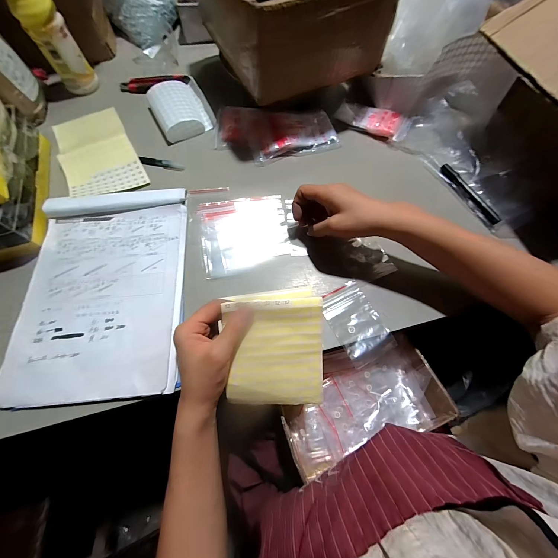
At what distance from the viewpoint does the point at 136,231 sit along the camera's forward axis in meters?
0.402

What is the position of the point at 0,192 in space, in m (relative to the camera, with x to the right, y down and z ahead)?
(-0.366, -0.114, 0.331)

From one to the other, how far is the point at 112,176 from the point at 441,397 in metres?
0.655

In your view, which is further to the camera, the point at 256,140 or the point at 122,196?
the point at 256,140

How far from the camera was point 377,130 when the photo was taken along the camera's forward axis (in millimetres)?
485

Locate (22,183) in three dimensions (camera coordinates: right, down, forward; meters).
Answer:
(-0.389, -0.145, 0.383)

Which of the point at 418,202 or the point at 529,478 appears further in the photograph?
the point at 418,202

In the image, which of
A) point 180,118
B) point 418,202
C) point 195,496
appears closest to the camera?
point 195,496

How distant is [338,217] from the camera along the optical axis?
32.1 cm

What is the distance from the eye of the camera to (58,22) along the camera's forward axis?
445 mm

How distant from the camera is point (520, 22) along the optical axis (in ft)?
1.156

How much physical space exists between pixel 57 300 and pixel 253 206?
31.6 centimetres

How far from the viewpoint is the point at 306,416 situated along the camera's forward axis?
0.408m

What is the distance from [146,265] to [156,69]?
49.1cm

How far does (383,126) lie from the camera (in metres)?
0.478

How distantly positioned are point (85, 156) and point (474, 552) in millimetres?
694

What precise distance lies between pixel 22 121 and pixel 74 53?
0.186 metres

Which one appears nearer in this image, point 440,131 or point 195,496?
point 195,496

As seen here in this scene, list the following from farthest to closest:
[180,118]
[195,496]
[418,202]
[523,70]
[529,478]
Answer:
[418,202]
[180,118]
[523,70]
[195,496]
[529,478]

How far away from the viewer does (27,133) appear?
42.0 centimetres

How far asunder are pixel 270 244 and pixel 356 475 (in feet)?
0.996

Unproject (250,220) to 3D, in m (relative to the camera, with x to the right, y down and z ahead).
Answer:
(-0.048, -0.097, 0.415)

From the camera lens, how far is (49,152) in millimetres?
470
